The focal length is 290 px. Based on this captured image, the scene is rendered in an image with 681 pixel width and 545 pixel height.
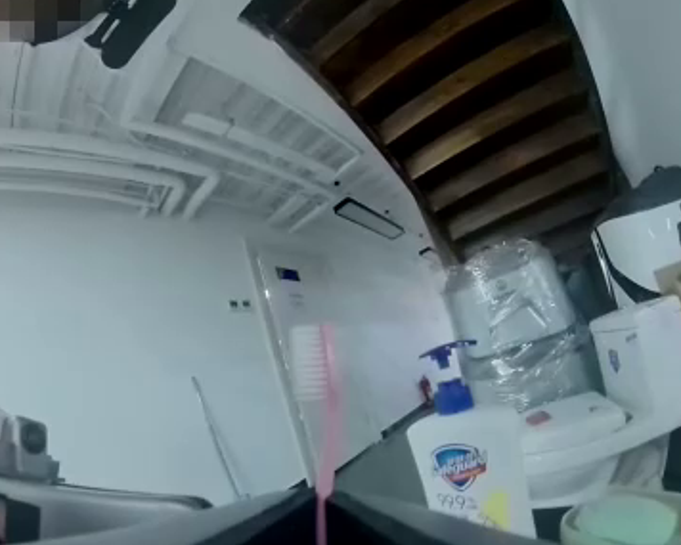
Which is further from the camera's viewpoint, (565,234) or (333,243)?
(333,243)

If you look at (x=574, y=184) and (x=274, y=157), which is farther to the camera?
(x=274, y=157)

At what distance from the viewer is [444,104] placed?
147.5 centimetres

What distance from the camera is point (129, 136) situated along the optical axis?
5.041 feet

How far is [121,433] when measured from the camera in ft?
3.62

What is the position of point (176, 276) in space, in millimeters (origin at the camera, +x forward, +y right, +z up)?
(1818, -1087, 16)

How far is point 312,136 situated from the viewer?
2300mm

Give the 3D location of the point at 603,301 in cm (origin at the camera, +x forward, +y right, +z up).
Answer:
(120.2, 133.6, -6.2)

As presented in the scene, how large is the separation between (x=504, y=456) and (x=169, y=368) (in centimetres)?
178.0

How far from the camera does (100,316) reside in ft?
4.37

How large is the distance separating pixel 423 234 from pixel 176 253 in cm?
358.7

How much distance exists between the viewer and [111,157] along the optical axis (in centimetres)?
145.3

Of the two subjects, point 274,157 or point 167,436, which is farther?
point 274,157

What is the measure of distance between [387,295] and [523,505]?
3618mm

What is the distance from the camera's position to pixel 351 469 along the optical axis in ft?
6.70

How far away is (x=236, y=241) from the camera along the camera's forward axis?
7.687 feet

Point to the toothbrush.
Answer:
(329, 444)

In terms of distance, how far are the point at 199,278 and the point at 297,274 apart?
95.2 centimetres
